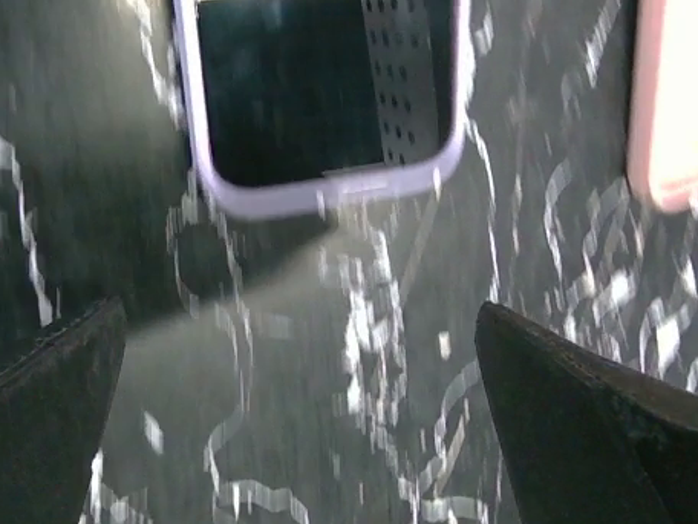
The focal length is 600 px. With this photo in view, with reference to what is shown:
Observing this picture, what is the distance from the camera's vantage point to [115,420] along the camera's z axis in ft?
0.559

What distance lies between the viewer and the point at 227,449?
192 mm

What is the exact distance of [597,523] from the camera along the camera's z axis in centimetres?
9.4

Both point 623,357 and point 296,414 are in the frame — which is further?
point 623,357

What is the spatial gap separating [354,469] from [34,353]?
14.3 cm

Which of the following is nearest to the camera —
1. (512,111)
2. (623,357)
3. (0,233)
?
(0,233)

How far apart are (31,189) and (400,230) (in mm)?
106

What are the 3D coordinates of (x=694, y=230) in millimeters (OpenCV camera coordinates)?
(142, -13, 255)

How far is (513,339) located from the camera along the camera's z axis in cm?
12.9

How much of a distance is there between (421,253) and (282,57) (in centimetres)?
8.2

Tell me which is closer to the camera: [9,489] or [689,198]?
[9,489]

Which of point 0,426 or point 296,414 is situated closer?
point 0,426

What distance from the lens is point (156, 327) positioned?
0.166 metres

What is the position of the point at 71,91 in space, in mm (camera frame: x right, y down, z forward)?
(-65, -40, 135)

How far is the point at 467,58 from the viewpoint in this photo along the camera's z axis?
17.7cm

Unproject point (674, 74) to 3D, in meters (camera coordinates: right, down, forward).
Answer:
(0.114, -0.066, 0.215)

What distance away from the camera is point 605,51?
0.202m

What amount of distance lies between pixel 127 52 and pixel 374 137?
6.6 cm

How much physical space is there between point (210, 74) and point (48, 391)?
0.258 ft

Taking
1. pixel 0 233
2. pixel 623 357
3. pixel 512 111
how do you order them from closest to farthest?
pixel 0 233, pixel 512 111, pixel 623 357

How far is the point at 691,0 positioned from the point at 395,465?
0.193 metres

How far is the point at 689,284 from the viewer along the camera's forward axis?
0.268 metres

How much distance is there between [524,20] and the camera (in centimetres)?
18.3
